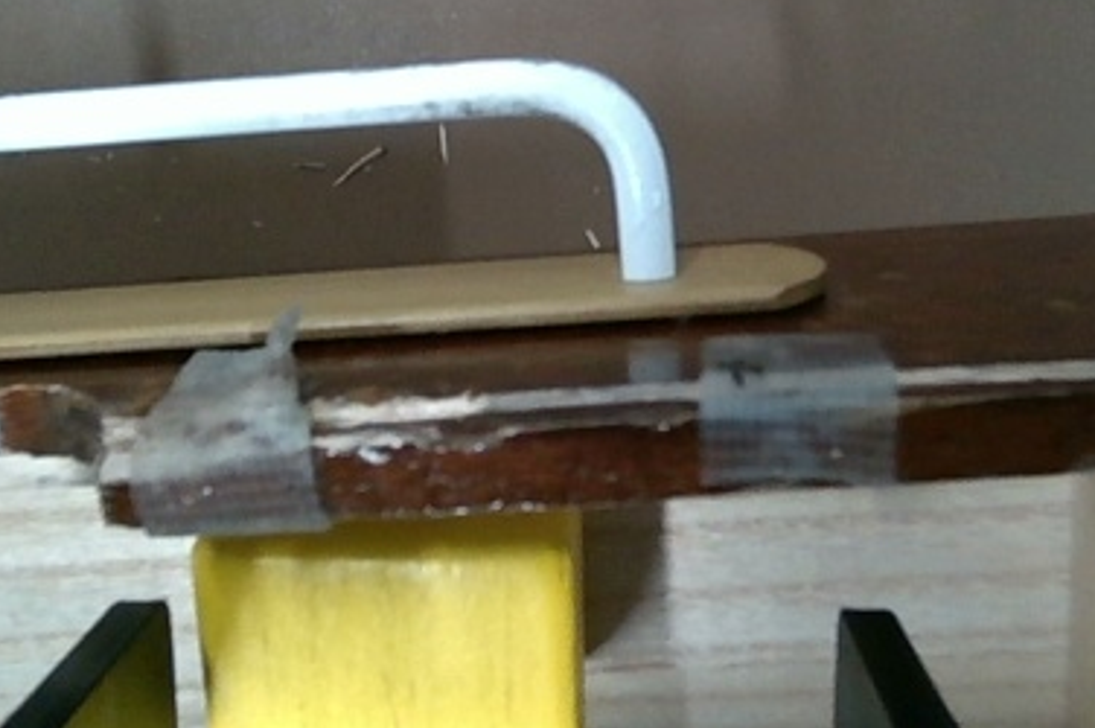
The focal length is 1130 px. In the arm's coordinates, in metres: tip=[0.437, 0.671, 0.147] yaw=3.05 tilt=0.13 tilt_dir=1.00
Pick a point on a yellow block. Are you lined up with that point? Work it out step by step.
Yellow block: pixel (397, 688)
Spot straight below the gripper: (515, 636)
Error right in the picture ≈ -0.013 m
Error up in the picture ≈ 0.003 m
Picture right, in the arm's axes = (cos(yaw), sin(yaw)) = (cos(3.05), sin(3.05)) = (-0.996, 0.091)
Picture up, in the arm's axes = (-sin(yaw), cos(yaw)) = (-0.091, -0.996)
Move = error right * picture right + error up * picture up = -0.013 * (-0.996, 0.091) + 0.003 * (-0.091, -0.996) = (0.013, -0.004) m
Target = tip + move = (0.437, 0.671) + (0.013, -0.004) = (0.450, 0.667) m
Length of the move = sqrt(0.013^2 + (-0.004)^2) = 0.014 m
Lined up (within 0.02 m)? 0.014 < 0.02, so yes
